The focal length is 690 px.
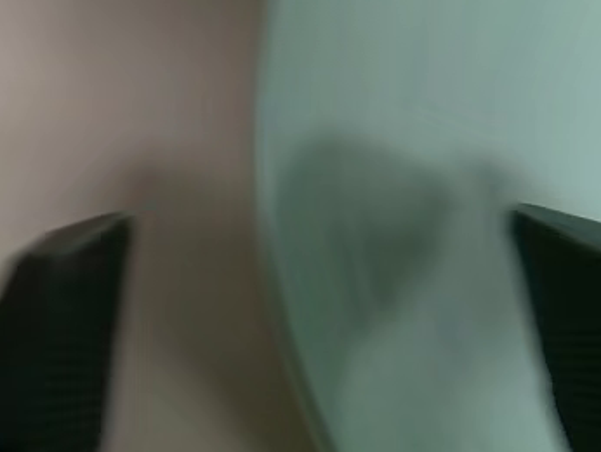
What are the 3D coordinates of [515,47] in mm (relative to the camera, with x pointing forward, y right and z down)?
(120, 37, -31)

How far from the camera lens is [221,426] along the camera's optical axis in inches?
4.10

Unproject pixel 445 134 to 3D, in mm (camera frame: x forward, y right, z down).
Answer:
(110, 23, -15)

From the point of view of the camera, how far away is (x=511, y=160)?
116mm

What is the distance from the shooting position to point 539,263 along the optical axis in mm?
94

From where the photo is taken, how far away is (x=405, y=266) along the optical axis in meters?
0.109

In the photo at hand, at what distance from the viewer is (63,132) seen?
11.9 centimetres

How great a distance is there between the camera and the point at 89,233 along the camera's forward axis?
8.7 centimetres

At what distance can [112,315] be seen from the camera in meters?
0.089

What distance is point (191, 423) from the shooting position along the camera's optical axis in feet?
0.338

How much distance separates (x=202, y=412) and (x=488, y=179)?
0.190 ft

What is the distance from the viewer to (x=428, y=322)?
4.25 inches

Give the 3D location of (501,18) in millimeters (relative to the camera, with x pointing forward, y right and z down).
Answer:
(119, 35, -36)
